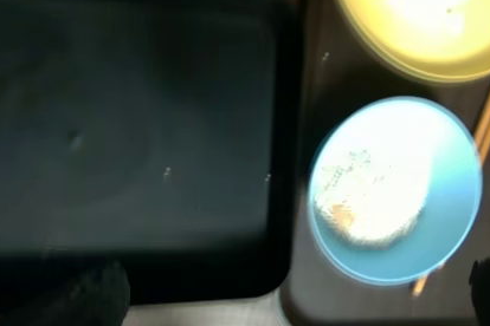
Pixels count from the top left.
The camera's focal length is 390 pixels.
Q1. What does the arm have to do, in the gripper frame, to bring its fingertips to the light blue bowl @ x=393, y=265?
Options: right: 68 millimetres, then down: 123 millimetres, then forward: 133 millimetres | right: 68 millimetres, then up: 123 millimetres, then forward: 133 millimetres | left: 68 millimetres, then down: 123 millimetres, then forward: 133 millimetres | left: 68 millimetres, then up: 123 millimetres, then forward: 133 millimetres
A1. right: 68 millimetres, then down: 123 millimetres, then forward: 133 millimetres

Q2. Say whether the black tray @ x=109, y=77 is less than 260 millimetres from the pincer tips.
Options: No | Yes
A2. Yes

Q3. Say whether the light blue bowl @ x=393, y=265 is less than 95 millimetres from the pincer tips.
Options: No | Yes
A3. No

